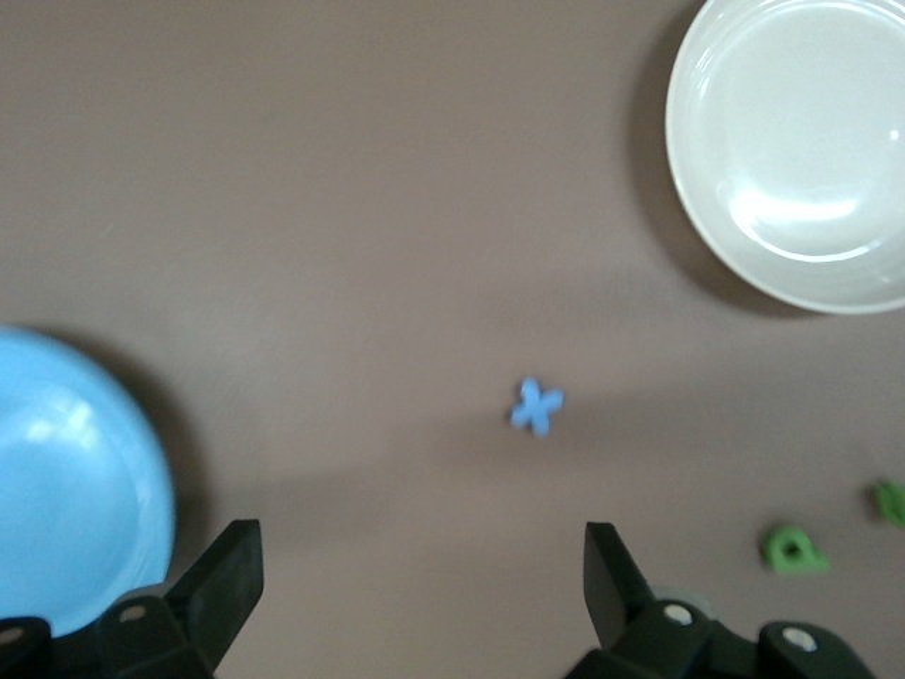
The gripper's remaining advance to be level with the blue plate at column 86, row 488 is 130 mm.
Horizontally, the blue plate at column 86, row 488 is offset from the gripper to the left.
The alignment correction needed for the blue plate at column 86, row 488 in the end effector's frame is 192 mm left and 28 mm down.
